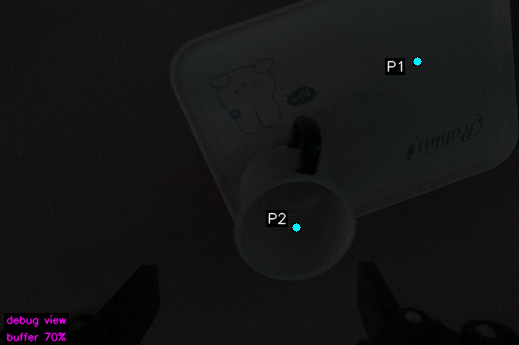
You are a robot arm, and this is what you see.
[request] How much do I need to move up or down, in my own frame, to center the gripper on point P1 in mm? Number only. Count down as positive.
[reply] -125
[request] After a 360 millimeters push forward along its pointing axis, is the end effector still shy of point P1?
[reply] no
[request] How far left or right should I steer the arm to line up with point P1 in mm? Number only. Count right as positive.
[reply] 137
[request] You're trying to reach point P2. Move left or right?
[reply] right
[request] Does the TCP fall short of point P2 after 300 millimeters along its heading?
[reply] no
